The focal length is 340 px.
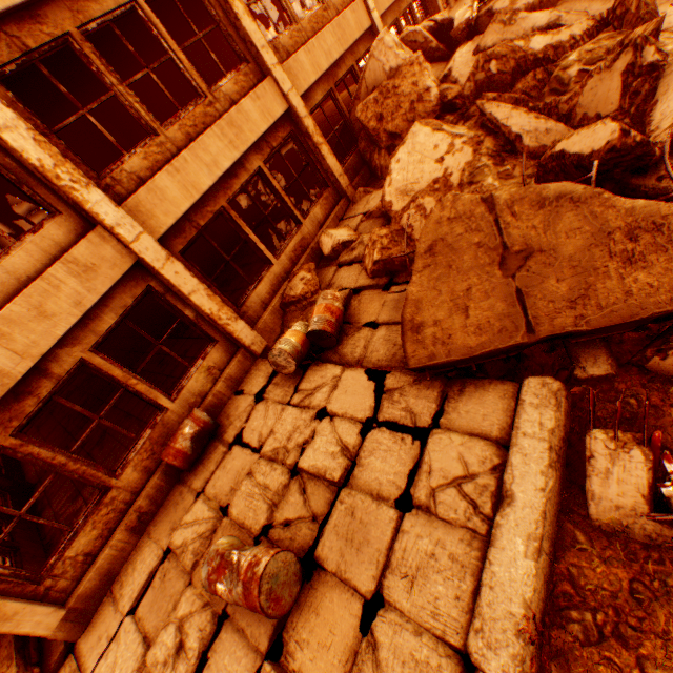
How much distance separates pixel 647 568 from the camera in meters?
2.39

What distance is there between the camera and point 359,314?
6.16 metres

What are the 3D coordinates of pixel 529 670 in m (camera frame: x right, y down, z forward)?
(1.33, 2.30, 2.32)

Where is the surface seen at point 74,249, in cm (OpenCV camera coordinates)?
(-375, -124, 481)

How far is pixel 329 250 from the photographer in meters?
7.64

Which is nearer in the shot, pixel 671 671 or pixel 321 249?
pixel 671 671

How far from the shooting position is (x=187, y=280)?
590 centimetres

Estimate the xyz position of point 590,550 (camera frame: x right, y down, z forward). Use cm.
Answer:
(197, 166, 261)

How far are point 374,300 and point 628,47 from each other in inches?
179

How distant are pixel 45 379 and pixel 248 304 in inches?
136

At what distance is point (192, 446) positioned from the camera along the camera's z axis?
5527 mm

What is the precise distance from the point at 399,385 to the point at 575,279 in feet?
7.30

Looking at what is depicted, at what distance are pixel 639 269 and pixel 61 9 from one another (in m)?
7.96

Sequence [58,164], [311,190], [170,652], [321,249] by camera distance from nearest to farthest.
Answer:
[170,652] < [58,164] < [321,249] < [311,190]

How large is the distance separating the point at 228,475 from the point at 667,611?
16.0ft

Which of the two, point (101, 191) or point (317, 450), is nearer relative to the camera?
point (317, 450)

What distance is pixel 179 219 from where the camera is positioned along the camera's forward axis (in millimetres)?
5875

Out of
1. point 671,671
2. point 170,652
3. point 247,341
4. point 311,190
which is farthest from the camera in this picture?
point 311,190

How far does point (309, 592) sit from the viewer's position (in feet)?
11.2

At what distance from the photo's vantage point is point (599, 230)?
320 centimetres

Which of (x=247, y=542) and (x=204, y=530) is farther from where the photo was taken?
(x=204, y=530)

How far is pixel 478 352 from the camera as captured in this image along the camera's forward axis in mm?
3520

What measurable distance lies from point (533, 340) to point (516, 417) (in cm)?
78
